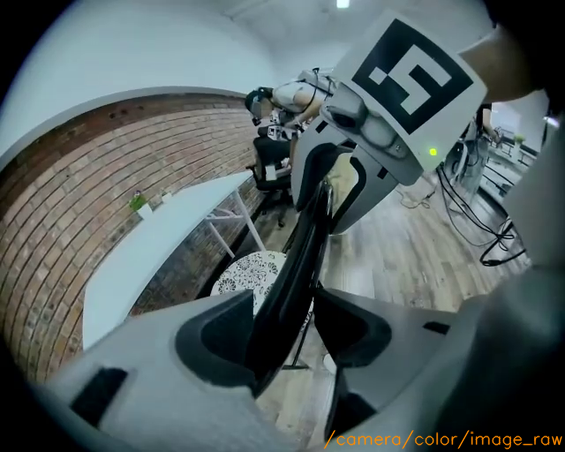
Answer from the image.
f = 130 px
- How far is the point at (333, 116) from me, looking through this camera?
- about 8.3 cm
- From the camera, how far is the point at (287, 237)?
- about 128.8 cm
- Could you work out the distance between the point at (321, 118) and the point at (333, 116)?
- about 2.8 cm
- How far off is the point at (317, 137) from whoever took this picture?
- about 11.7 cm
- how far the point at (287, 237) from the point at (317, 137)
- about 119.1 cm
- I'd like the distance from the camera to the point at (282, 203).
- about 179.5 cm
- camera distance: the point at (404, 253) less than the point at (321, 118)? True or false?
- false
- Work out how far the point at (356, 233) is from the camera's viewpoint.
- about 107.6 cm
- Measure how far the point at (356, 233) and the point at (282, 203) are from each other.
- about 104.4 cm
